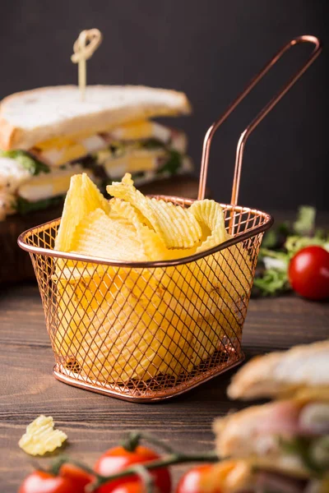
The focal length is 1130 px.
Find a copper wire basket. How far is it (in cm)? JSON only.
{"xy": [154, 297], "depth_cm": 43.3}
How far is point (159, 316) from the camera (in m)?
0.437
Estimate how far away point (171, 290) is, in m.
0.434
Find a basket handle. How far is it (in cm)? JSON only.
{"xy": [258, 116], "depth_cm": 48.6}
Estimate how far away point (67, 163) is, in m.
0.673
